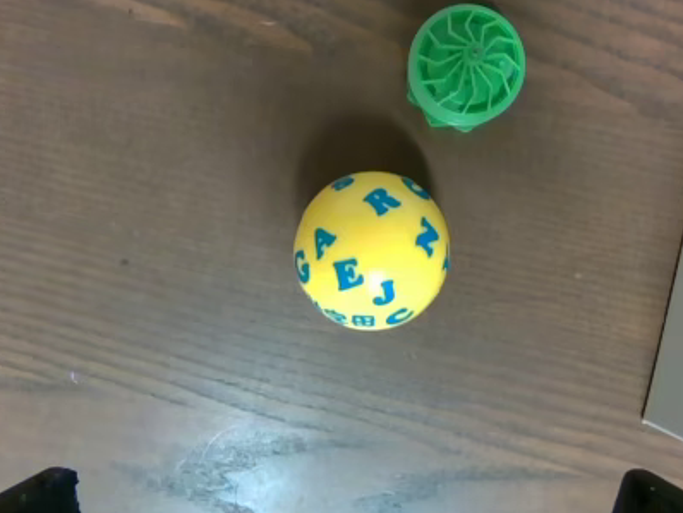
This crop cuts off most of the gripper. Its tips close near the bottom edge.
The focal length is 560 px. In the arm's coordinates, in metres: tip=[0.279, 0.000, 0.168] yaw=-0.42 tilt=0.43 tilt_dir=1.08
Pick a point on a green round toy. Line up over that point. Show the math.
Green round toy: pixel (465, 62)
Spot straight below the gripper: (324, 360)
Gap right in the picture ≈ 0.059 m
Gap up in the picture ≈ 0.135 m
Picture right, in the arm's axes = (cos(yaw), sin(yaw)) = (cos(-0.42), sin(-0.42)) = (0.913, -0.408)
Picture up, in the arm's axes = (-sin(yaw), cos(yaw)) = (0.408, 0.913)
Move = gap right × picture right + gap up × picture up = 0.059 × (0.913, -0.408) + 0.135 × (0.408, 0.913) = (0.109, 0.099) m
New position = tip + move = (0.279, 0.000) + (0.109, 0.099) = (0.388, 0.099) m
Distance to move = √(0.109² + 0.099²) = 0.147 m
Lined up before moving (within 0.02 m)? 0.147 ≥ 0.02, so no
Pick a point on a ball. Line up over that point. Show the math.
Ball: pixel (371, 251)
Spot straight below the gripper: (324, 360)
Gap right in the picture ≈ 0.016 m
Gap up in the picture ≈ 0.050 m
Picture right, in the arm's axes = (cos(yaw), sin(yaw)) = (cos(-0.42), sin(-0.42)) = (0.913, -0.408)
Picture up, in the arm's axes = (-sin(yaw), cos(yaw)) = (0.408, 0.913)
Move = gap right × picture right + gap up × picture up = 0.016 × (0.913, -0.408) + 0.050 × (0.408, 0.913) = (0.035, 0.039) m
New position = tip + move = (0.279, 0.000) + (0.035, 0.039) = (0.314, 0.039) m
Distance to move = √(0.035² + 0.039²) = 0.052 m
Lined up before moving (within 0.02 m)? 0.052 ≥ 0.02, so no
